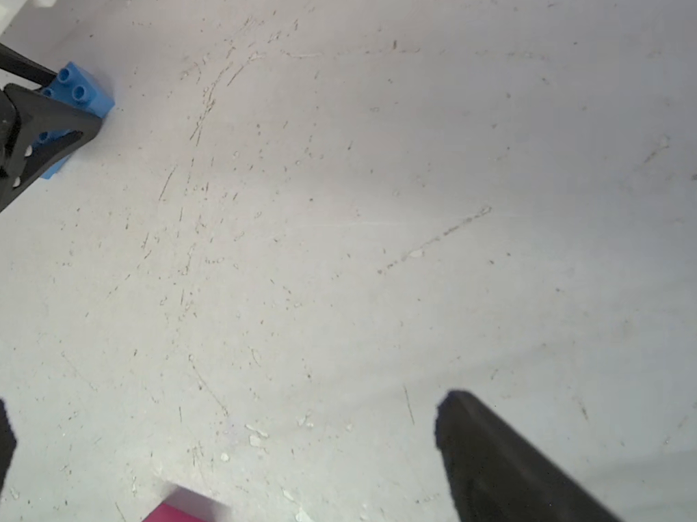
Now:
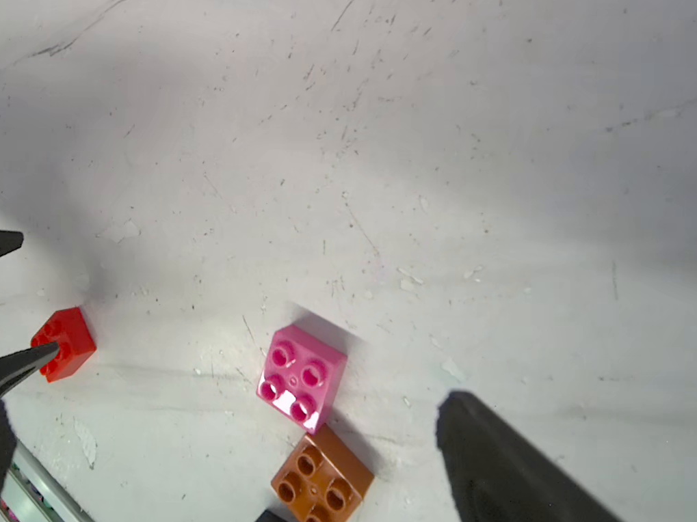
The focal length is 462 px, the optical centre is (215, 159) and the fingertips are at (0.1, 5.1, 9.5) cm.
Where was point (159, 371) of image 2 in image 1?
out of view
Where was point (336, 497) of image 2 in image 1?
out of view
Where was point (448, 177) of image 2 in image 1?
[272, 328]
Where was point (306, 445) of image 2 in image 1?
out of view
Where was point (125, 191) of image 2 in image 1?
out of view
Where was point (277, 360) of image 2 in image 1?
out of view
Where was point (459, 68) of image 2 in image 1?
[264, 228]
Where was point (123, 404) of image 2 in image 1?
out of view
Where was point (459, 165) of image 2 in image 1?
[279, 316]
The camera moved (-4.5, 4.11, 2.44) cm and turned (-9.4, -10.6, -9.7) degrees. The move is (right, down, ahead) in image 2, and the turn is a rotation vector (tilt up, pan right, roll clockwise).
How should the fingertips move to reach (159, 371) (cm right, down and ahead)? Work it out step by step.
Same point in image 1: out of view, so can't triangulate
Depth by eye ≈ 28.4 cm
Right of the camera ≈ -3.4 cm
Down from the camera ≈ 12.2 cm
Offset = (right, down, depth) − fingertips = (-3.4, 12.2, 28.4) − (0.1, 5.1, 9.5) = (-3.5, 7.1, 18.9) cm
Between the fingers? no
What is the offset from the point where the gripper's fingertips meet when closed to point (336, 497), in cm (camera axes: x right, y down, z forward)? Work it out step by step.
Same point in image 1: out of view, so can't triangulate
Depth by eye ≈ 20.2 cm
Right of the camera ≈ 5.3 cm
Down from the camera ≈ 13.8 cm
Offset = (right, down, depth) − fingertips = (5.3, 13.8, 20.2) − (0.1, 5.1, 9.5) = (5.2, 8.7, 10.7) cm
Between the fingers? no
